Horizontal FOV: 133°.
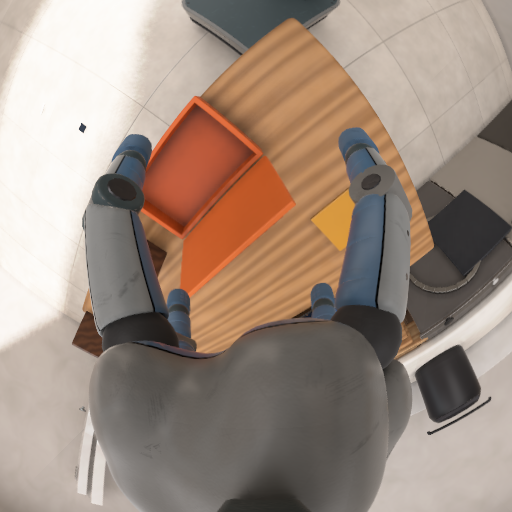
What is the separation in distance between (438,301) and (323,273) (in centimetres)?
78.6

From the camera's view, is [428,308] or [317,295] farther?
[428,308]

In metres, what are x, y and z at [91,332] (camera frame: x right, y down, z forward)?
(-0.567, 0.264, 0.579)

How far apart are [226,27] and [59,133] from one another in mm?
1162

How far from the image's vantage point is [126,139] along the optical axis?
96mm

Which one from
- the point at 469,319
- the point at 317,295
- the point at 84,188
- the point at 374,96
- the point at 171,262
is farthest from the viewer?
the point at 84,188

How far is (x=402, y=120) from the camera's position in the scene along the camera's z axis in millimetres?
925

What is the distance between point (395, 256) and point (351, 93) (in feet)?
1.228

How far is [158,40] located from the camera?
24.78 inches

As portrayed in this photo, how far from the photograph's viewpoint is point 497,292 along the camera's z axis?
0.604 m

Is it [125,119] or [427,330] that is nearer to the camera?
[427,330]

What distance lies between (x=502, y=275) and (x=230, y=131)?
1.302 meters

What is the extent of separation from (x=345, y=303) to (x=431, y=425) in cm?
240.5

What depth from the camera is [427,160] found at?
42.16 inches

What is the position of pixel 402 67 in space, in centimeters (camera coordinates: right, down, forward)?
(82.5, -106.1, 71.1)

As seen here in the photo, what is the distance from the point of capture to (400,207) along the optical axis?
6.1 cm

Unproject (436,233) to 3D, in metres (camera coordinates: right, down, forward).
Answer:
(1.014, -0.126, 0.942)

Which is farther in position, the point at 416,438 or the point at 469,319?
the point at 416,438

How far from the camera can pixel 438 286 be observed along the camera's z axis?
0.832 metres

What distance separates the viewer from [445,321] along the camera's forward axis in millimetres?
732

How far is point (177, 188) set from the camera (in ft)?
1.216

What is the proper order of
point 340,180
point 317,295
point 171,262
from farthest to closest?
point 171,262, point 340,180, point 317,295

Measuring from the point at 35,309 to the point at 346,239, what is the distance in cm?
316.7
